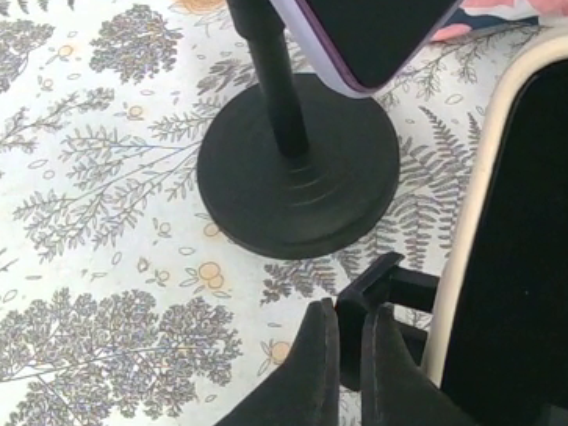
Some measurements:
Measured in 3D, the distance from pixel (111, 88) to pixel (150, 323) is 15.7 centimetres.
Measured in 3D, the distance from pixel (183, 259) to pixel (454, 101) is 17.7 centimetres.
Measured in 3D, the distance from pixel (493, 188) to pixel (38, 245) is 33.0 centimetres.
Between pixel (183, 259) and pixel (111, 88), the nearer to the camera turns out to be pixel (183, 259).
Pixel (493, 188) lies at roughly 10.6 centimetres from the camera.
Looking through the camera, pixel (454, 101) is about 38.4 centimetres away.
